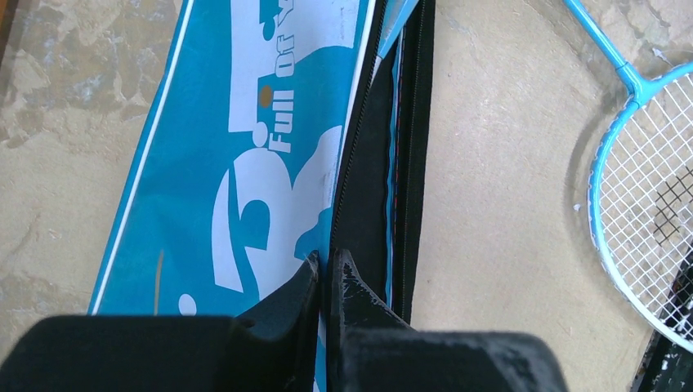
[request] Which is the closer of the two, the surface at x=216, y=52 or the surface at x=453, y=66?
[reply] The surface at x=216, y=52.
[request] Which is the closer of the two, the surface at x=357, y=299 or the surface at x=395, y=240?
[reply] The surface at x=357, y=299.
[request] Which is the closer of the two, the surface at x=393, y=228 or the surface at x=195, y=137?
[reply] The surface at x=195, y=137.
